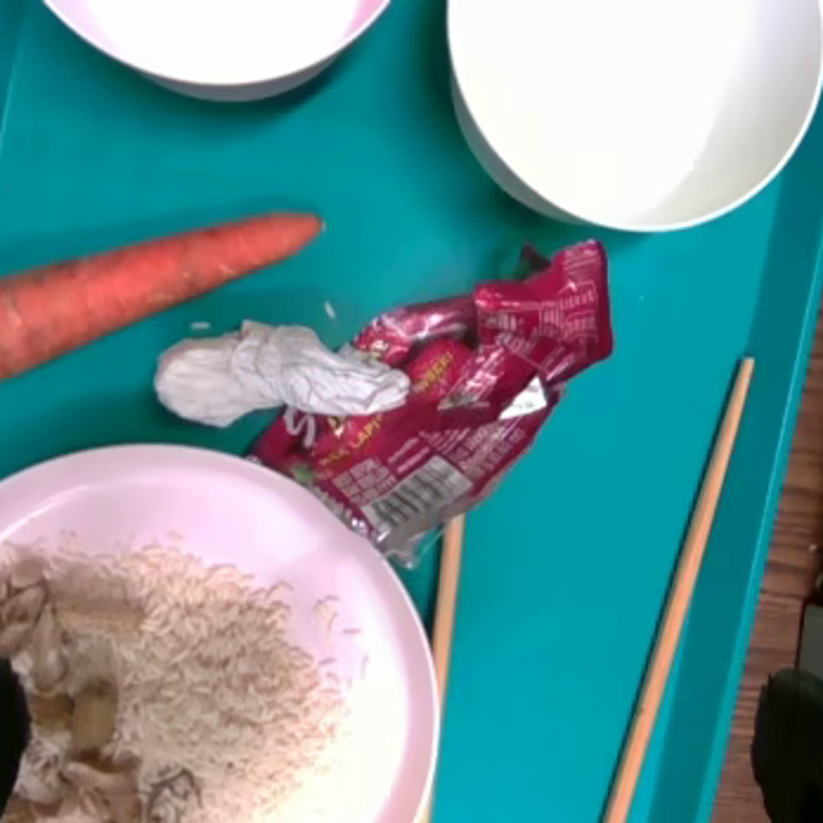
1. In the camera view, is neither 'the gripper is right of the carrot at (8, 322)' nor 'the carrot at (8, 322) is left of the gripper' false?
yes
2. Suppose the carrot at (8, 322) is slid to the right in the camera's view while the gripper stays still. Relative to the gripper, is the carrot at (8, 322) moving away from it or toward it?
toward it
